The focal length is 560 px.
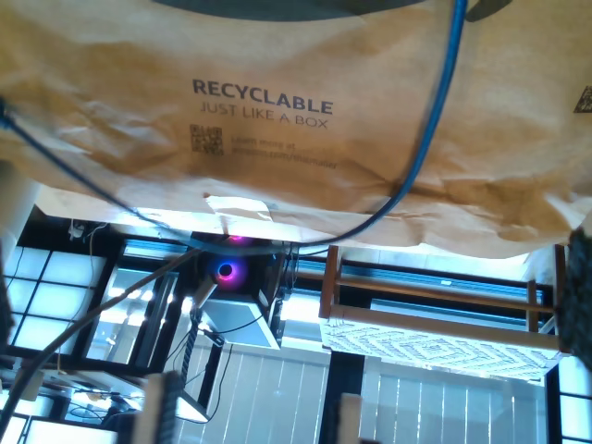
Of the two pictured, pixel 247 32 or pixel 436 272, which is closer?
pixel 247 32

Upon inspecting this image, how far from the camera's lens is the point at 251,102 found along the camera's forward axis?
0.37m

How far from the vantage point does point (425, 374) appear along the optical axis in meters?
2.92

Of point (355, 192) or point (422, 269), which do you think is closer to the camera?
point (355, 192)

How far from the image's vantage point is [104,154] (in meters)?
0.43

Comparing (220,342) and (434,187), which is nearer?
(434,187)

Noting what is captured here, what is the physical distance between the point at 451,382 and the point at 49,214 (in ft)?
8.44

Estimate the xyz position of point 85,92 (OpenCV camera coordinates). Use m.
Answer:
(-0.140, -0.089, 0.382)

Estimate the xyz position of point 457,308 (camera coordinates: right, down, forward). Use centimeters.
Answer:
(67.5, 34.1, 233.1)

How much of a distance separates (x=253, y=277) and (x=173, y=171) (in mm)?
1305

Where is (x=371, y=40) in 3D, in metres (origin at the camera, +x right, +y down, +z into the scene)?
(0.042, -0.100, 0.305)

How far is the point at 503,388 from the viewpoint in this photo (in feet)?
9.35

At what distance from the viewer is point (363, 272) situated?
7.860 ft

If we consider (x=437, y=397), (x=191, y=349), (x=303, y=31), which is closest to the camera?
(x=303, y=31)

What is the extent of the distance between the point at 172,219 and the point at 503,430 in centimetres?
267.9

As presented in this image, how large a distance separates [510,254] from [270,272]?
1.46 metres

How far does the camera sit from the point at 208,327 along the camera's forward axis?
75.09 inches

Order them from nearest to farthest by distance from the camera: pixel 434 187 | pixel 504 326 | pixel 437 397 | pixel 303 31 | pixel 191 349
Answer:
pixel 303 31, pixel 434 187, pixel 191 349, pixel 504 326, pixel 437 397

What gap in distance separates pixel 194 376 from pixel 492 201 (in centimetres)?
194.5

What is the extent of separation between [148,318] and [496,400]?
1.75 metres

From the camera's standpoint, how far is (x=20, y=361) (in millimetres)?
1719

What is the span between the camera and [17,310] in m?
2.47

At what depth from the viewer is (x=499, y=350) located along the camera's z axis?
1.90 meters
